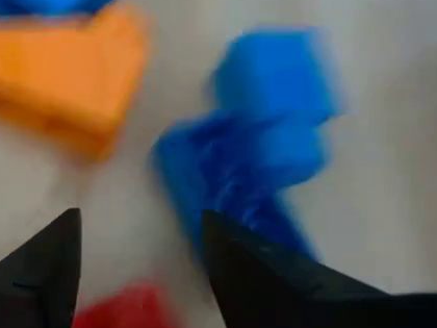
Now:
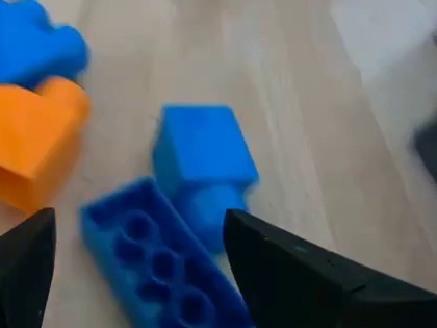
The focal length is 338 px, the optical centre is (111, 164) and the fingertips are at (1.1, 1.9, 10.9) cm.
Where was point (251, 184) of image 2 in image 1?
[326, 119]
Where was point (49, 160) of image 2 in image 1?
[120, 112]
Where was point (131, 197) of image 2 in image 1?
[201, 133]
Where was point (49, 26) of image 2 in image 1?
out of view
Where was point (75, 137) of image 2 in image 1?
[139, 79]
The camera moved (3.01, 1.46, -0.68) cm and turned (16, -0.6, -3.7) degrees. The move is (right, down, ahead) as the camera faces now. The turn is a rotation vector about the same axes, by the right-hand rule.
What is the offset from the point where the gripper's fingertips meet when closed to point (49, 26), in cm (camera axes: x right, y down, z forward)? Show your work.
Match in image 1: out of view, so can't triangulate
Depth by eye ~ 17.1 cm
Right of the camera = (x - centre x) * depth / focal length = (49 - 111) * 17.1 / 338 = -3.1 cm
Down from the camera = (y - centre y) * depth / focal length = (26 - 164) * 17.1 / 338 = -7.0 cm
From the fingertips = (right, down, depth) - fingertips = (-3.1, -7.0, 17.1) - (1.1, 1.9, 10.9) = (-4.2, -8.9, 6.2) cm
Would the fingertips close on that exact spot? no
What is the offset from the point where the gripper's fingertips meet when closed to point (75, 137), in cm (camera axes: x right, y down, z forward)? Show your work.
Match in image 1: (139, 79)
Lens distortion: small
Corrected for the turn = (139, 79) rotated by (-16, 0.6, 3.7) degrees = (144, 177)
Shift in x = 144 - 75 = 69 px
Pixels from centre = 144 - 111 = 33 px
Depth = (focal length * move right - pixels from centre * move ahead) / shift = (338 * 3.01 - 33 * (-0.68)) / 69 = (1017.38 - (-22.44)) / 69 = 1039.82 / 69 = 15.1 cm
Right of the camera = (x - centre x) * depth / focal length = (75 - 111) * 15.1 / 338 = -1.6 cm
Down from the camera = (y - centre y) * depth / focal length = (137 - 164) * 15.1 / 338 = -1.2 cm
From the fingertips = (right, down, depth) - fingertips = (-1.6, -1.2, 15.1) - (1.1, 1.9, 10.9) = (-2.7, -3.1, 4.2) cm
Would the fingertips close on that exact spot? no
